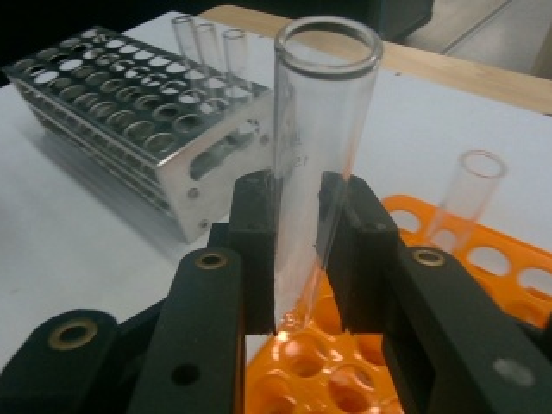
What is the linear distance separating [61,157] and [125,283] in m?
0.178

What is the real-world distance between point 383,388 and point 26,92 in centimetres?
39.1

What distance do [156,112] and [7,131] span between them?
0.821ft

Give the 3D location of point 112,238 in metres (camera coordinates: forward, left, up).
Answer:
(0.278, 0.122, -0.024)

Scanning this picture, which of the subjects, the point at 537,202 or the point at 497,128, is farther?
the point at 497,128

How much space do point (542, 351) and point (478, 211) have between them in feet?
0.285

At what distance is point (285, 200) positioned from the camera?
78 mm

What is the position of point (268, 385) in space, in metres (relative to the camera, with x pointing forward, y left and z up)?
(0.152, 0.003, -0.072)

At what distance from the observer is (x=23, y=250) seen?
278 mm

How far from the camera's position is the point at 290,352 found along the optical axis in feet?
0.524

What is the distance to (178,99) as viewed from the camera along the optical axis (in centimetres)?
26.1

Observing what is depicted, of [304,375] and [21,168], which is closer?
[304,375]

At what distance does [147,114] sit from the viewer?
0.828 ft

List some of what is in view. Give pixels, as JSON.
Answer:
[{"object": "clear glass test tube", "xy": [311, 164]}]

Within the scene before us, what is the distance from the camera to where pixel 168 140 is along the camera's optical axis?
9.14 inches

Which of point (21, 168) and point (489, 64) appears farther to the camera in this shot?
point (489, 64)

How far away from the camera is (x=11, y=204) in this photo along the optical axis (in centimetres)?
31.5

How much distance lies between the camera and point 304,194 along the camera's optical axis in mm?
76
